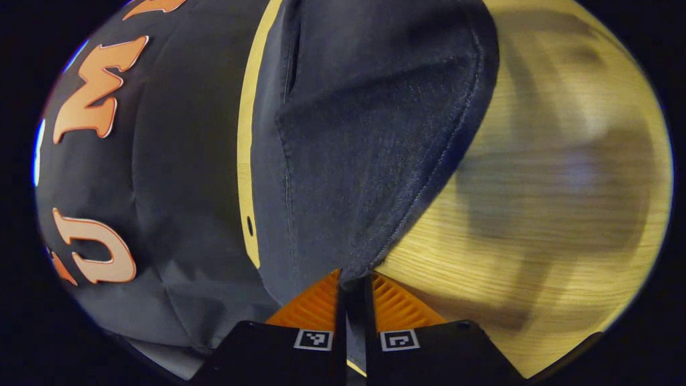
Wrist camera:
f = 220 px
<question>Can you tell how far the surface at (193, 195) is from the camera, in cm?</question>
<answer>58cm</answer>
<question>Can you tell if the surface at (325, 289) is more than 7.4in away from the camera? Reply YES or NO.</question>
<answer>NO</answer>
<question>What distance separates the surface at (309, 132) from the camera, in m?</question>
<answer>0.19m</answer>
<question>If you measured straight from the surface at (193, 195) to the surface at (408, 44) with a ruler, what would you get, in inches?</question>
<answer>29in</answer>
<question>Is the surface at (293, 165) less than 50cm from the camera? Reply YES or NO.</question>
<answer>YES</answer>
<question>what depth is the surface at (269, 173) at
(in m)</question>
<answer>0.31m</answer>
